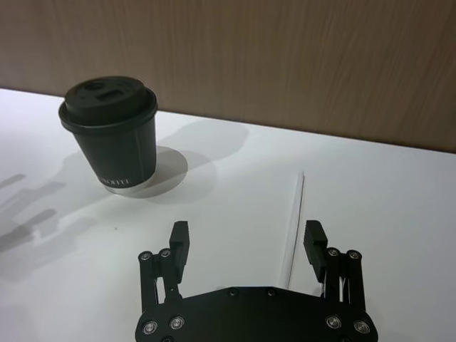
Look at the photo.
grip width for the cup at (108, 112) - 8.5 centimetres
